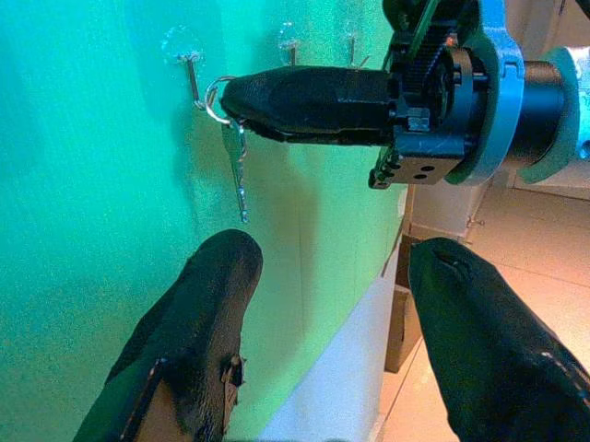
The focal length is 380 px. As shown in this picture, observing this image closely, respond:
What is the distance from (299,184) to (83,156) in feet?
0.534

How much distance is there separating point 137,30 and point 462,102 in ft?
0.405

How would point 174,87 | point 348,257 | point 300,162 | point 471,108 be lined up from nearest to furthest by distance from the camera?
1. point 471,108
2. point 174,87
3. point 300,162
4. point 348,257

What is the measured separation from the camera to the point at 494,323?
6.6 cm

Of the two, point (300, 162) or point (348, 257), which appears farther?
point (348, 257)

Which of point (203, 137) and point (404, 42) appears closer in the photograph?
point (404, 42)

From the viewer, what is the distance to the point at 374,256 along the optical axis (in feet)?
1.628

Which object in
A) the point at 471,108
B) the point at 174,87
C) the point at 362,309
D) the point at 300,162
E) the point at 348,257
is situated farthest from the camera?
the point at 362,309

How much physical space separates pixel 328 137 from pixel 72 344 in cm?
13.3

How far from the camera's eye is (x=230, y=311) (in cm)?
7.7

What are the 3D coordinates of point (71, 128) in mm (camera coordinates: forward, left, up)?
(129, 78, 32)

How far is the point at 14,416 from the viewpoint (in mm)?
138

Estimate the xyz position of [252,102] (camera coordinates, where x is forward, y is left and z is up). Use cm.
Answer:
(14.4, 1.8, 4.6)

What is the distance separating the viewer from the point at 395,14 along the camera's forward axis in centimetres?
18.0

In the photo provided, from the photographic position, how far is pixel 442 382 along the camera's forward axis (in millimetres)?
80

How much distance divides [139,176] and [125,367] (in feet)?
0.371

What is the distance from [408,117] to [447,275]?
0.077 metres

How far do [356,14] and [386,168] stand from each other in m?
0.193

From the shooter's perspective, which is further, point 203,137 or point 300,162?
point 300,162

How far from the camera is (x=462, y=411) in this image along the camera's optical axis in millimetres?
72

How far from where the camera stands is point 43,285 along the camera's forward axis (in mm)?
134

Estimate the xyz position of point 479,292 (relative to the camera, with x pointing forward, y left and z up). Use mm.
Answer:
(72, -35, -14)

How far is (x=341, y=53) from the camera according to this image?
0.934ft
